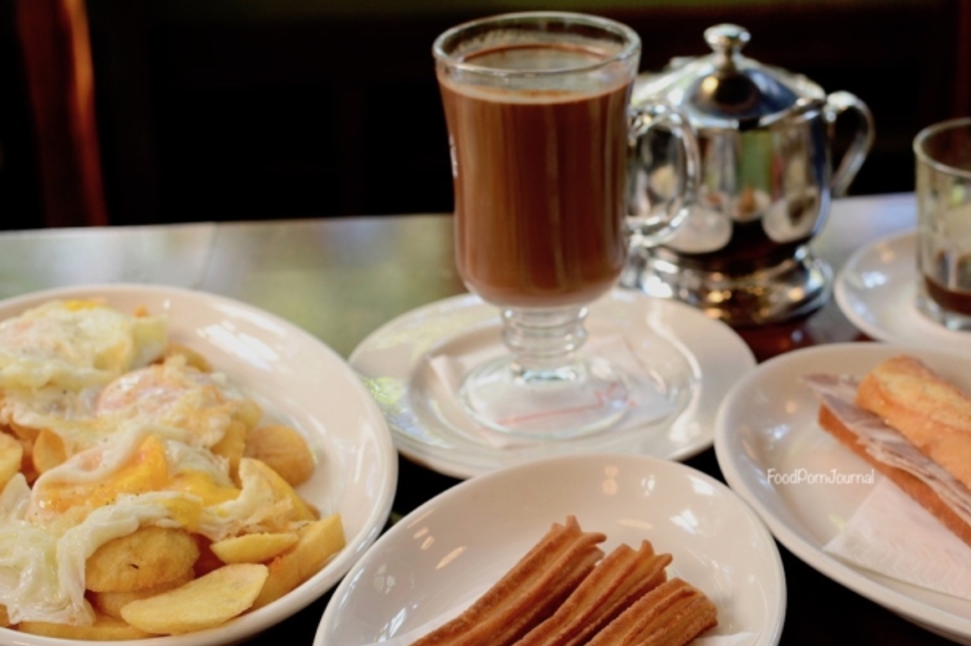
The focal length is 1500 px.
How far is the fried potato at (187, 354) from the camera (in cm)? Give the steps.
Edge pixels: (161, 355), (213, 371)
True size ~ 2.3 cm
Size in the image = sqrt((213 - 161)**2 + (371 - 355)**2) = 54 px
Distance from the camera = focal length * true size / size in the image = 1500 * 2.3 / 54 = 63.9 cm
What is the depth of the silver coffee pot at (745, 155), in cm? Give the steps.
Edge pixels: (740, 26), (740, 324)
True size ~ 13.8 cm
Size in the image = 324 - 26 = 298 px
Distance from the camera = focal length * true size / size in the image = 1500 * 13.8 / 298 = 69.5 cm
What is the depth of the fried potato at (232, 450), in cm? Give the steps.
Edge pixels: (243, 421), (229, 478)
True size ~ 2.2 cm
Size in the image = sqrt((243 - 229)**2 + (478 - 421)**2) = 59 px
Distance from the camera = focal length * true size / size in the image = 1500 * 2.2 / 59 = 55.9 cm
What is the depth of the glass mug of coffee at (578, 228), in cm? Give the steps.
Edge pixels: (557, 13), (591, 434)
True size ~ 17.2 cm
Size in the image = sqrt((591 - 557)**2 + (434 - 13)**2) = 422 px
Distance from the camera = focal length * true size / size in the image = 1500 * 17.2 / 422 = 61.1 cm
